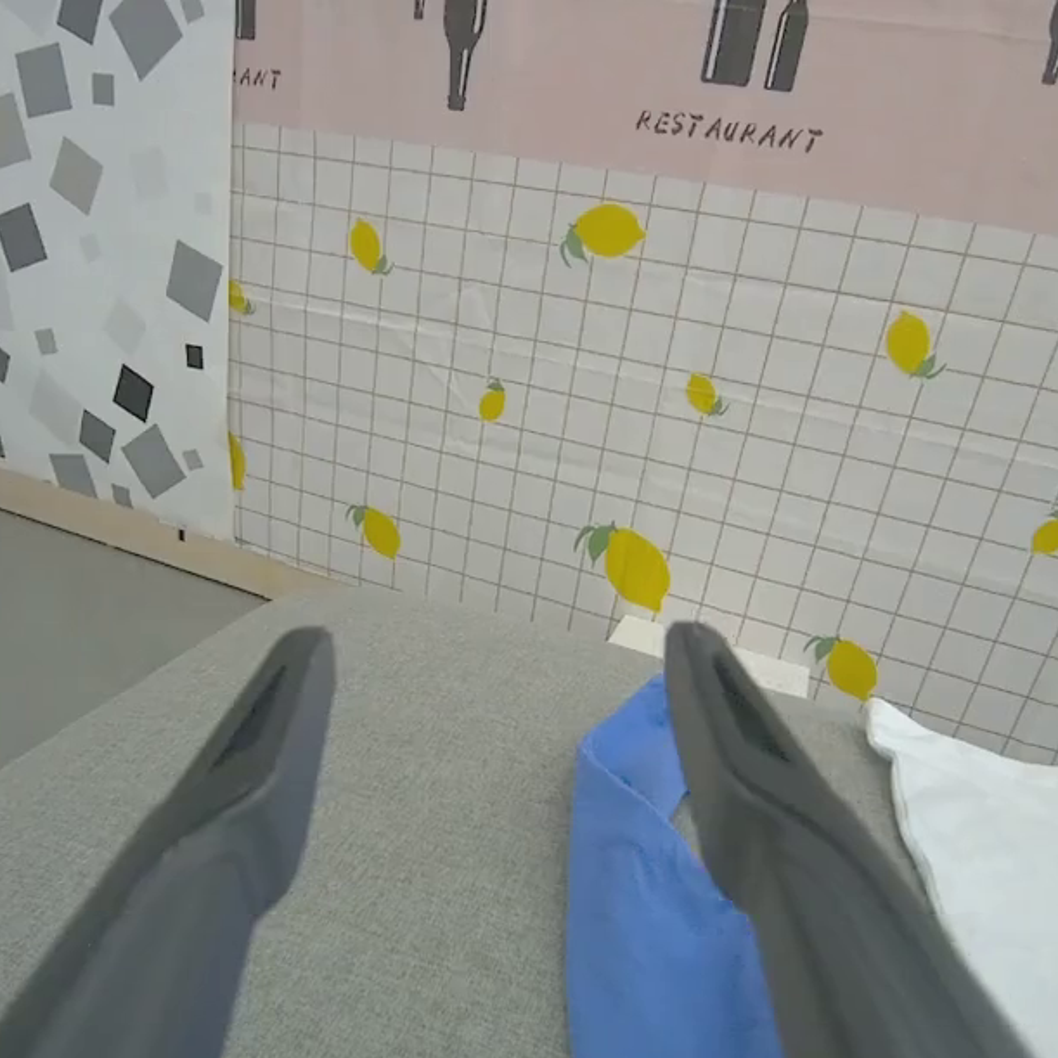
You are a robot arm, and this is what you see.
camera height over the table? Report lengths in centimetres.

22.1

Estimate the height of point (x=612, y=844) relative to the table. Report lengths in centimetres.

2.2

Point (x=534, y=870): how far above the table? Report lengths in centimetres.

0.0

